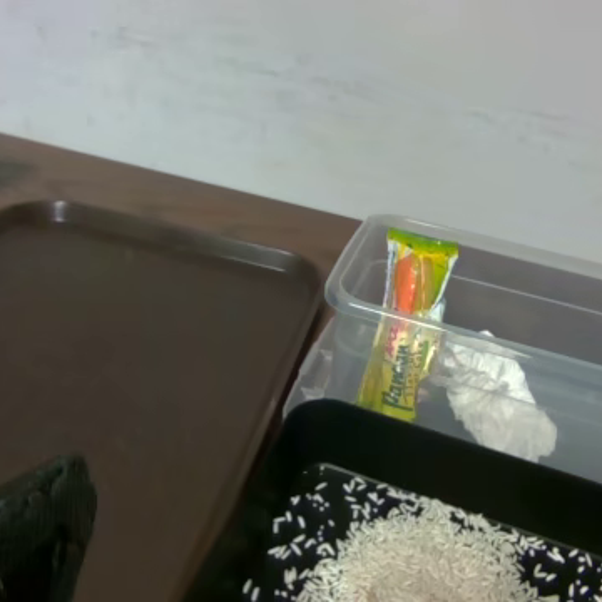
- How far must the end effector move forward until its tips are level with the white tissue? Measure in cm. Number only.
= 19.7
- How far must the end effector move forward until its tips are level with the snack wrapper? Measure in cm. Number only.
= 25.8
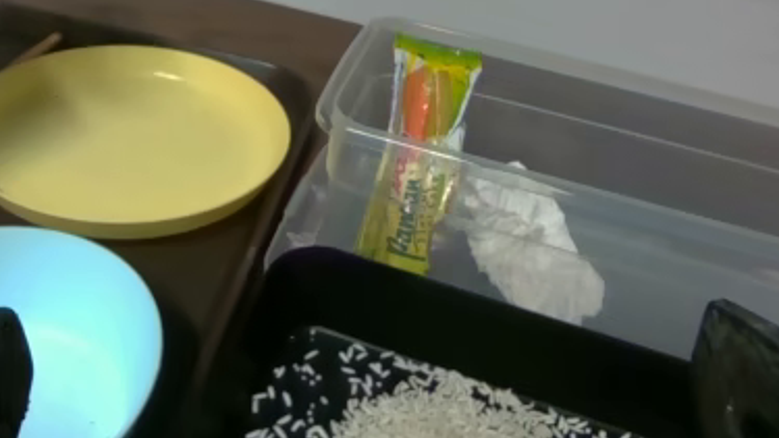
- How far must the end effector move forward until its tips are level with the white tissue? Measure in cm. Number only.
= 19.7
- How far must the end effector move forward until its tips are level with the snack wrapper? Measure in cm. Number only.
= 25.8
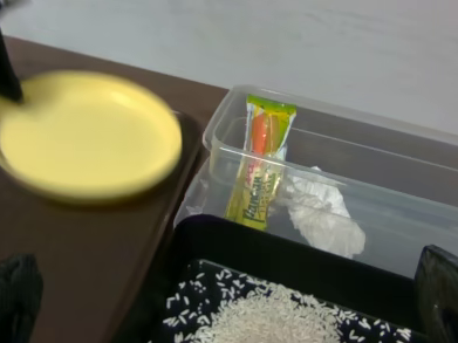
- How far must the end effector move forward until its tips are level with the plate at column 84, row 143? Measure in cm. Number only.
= 27.6
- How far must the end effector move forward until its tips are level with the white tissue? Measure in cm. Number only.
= 19.7
